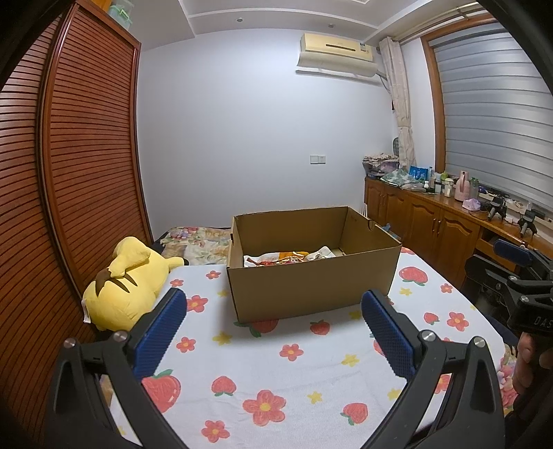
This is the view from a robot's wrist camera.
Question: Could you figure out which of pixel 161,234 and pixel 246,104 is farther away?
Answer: Pixel 161,234.

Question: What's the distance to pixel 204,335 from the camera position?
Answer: 0.32 m.

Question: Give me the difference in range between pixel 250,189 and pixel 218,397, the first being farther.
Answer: 1.96 m.

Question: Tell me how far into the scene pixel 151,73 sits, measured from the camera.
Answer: 1.53 m.

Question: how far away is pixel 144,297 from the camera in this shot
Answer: 0.56 m.

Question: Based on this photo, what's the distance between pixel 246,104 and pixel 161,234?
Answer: 1.70 m.

